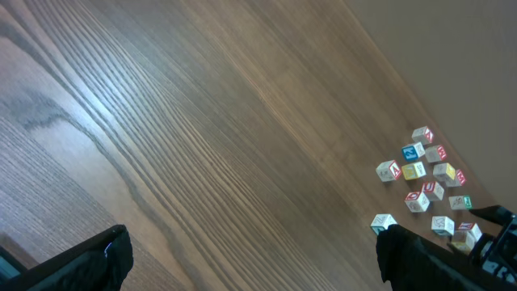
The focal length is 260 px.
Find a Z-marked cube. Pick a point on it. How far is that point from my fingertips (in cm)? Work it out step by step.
Where the fingertips would meet: pixel (256, 238), depth ≈ 9.5 cm
Z-marked cube: pixel (388, 169), depth ≈ 50.1 cm
Ahead = object depth - fingertip depth = 50.1 - 9.5 = 40.6 cm
Right of the fingertips ≈ 24.9 cm
Down from the fingertips ≈ 1.1 cm
Distance = sqrt(ahead^2 + right^2 + down^2) = sqrt(40.6^2 + 24.9^2 + 1.1^2) = 47.6 cm
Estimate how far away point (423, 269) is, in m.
0.07
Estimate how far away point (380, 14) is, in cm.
59.3
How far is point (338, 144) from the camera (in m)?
0.49
